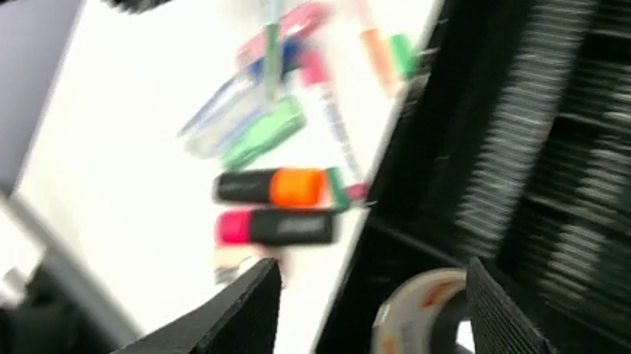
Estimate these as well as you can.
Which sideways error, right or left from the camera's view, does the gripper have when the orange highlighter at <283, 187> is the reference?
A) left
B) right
B
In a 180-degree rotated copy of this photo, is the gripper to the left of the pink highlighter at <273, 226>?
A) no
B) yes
B
